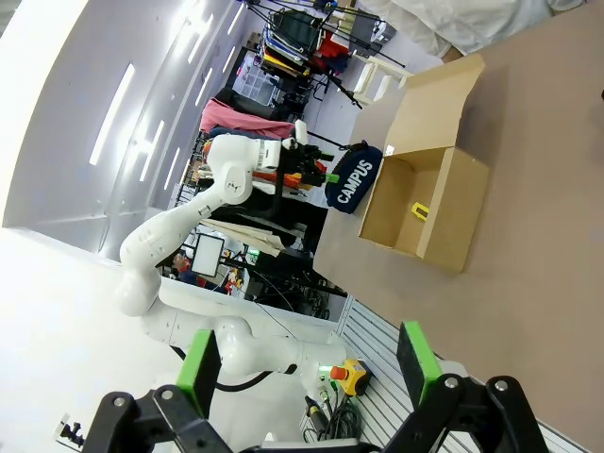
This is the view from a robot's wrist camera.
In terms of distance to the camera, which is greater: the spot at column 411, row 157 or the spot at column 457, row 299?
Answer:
spot at column 411, row 157
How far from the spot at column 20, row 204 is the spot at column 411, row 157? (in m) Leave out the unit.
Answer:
2.427
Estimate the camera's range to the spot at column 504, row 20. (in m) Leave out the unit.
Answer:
0.503
